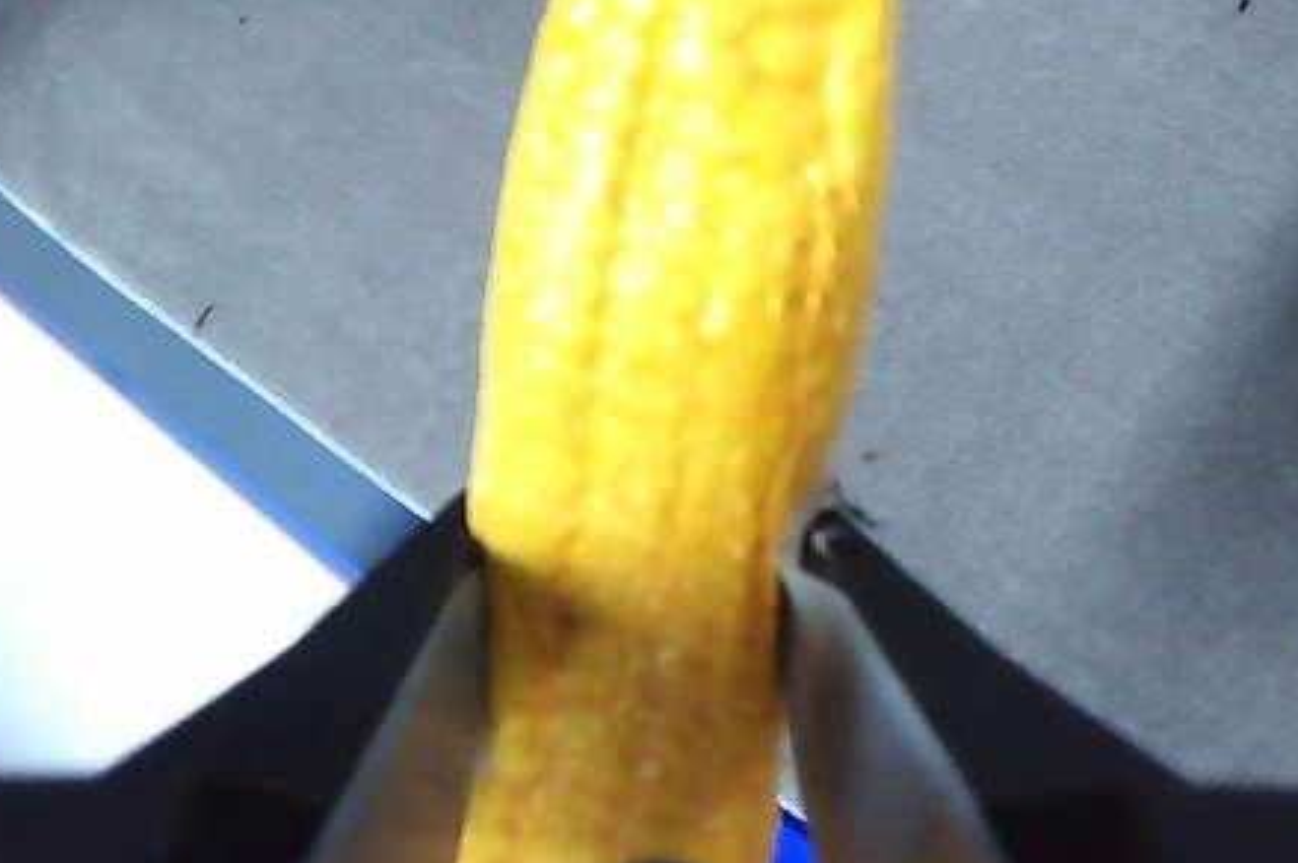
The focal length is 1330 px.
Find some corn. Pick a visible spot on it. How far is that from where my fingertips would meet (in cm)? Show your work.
Where the fingertips would meet: at (640, 528), depth ≈ 13.4 cm
Corn: at (681, 282), depth ≈ 10.8 cm
Ahead = object depth - fingertip depth = 10.8 - 13.4 = -2.6 cm
Right of the fingertips ≈ 0.3 cm
Down from the fingertips ≈ -2.5 cm
Distance = √(ahead² + right² + down²) = √((-2.6)² + 0.3² + (-2.5)²) = 3.6 cm
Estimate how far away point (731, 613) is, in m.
0.115
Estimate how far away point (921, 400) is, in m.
0.378
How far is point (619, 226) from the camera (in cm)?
10.8
